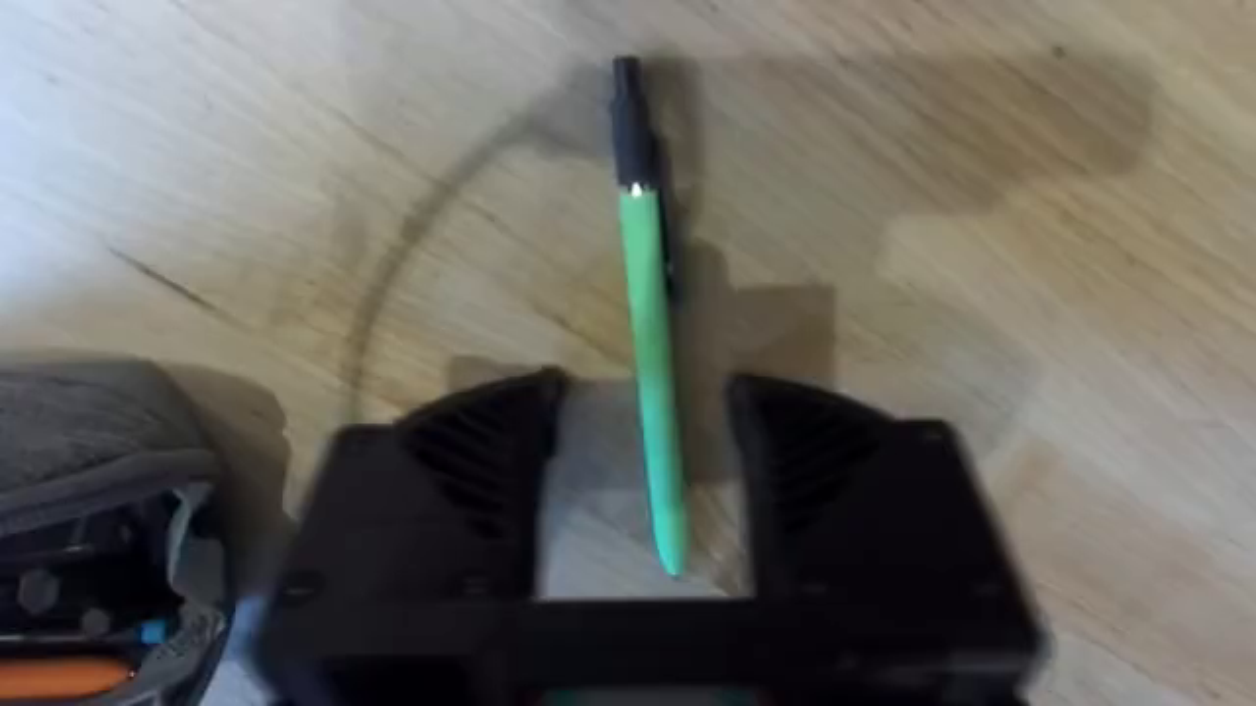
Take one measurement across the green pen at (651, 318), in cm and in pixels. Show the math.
Actual size ≈ 15.0 cm
Edge pixels: (628, 58), (675, 576)
Size in pixels = √((675 - 628)² + (576 - 58)²) = 520 px
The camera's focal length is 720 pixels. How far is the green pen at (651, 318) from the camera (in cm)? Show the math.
Depth = focal length × actual size / size in pixels = 720 × 15.0 / 520 = 20.8 cm
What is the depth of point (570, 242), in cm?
20.4
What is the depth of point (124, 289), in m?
0.20
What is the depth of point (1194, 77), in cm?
19.7
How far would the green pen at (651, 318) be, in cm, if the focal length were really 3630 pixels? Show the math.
Depth = focal length × actual size / size in pixels = 3630 × 15.0 / 520 = 104.7 cm
